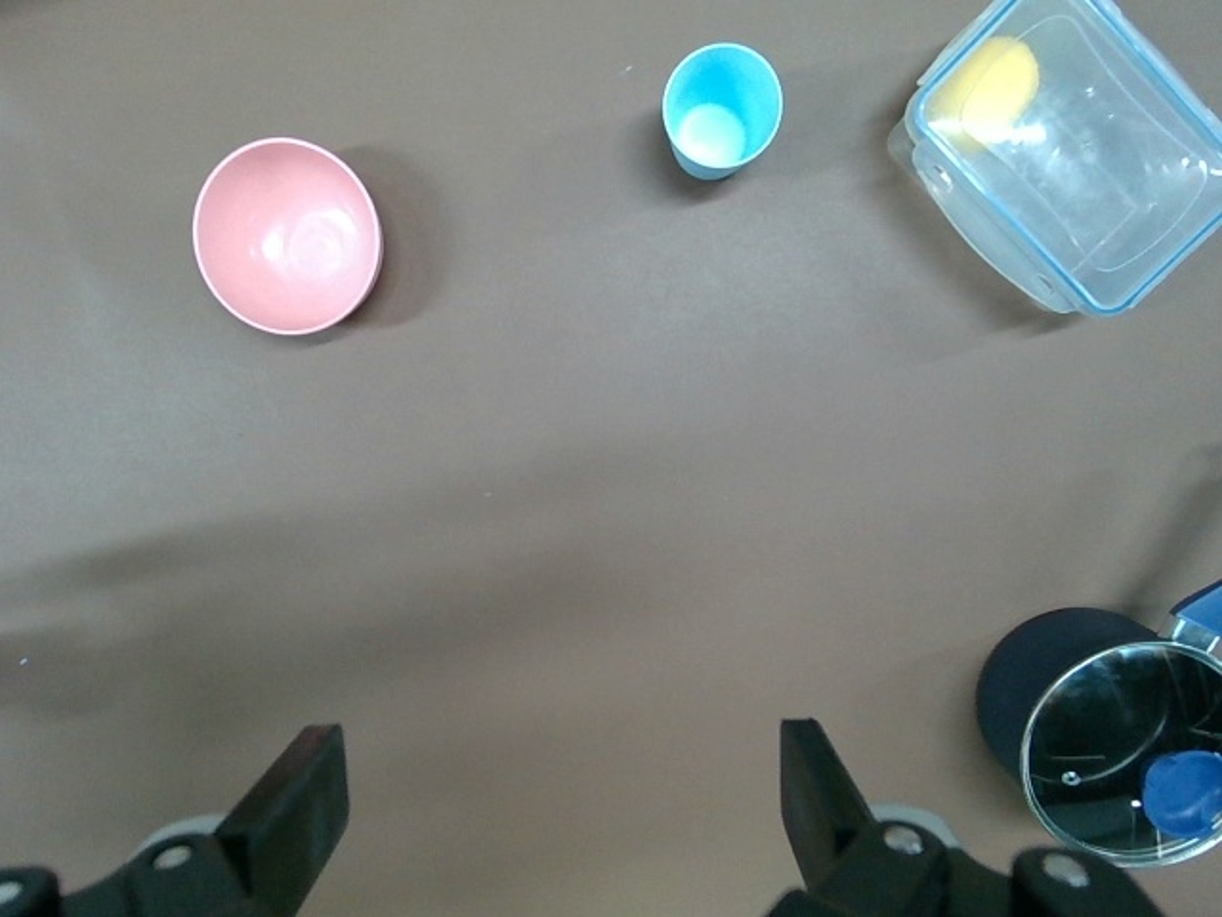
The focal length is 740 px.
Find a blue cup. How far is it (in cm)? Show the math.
Pixel: (722, 104)
Edge pixels: (663, 111), (781, 111)
Size in the image = 781 - 663 = 118 px
Actual size ~ 8.2 cm
Depth = focal length * actual size / size in the image = 740 * 8.2 / 118 = 51.4 cm
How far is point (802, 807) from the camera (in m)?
0.131
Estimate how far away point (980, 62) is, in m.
0.484
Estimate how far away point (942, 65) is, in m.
0.480
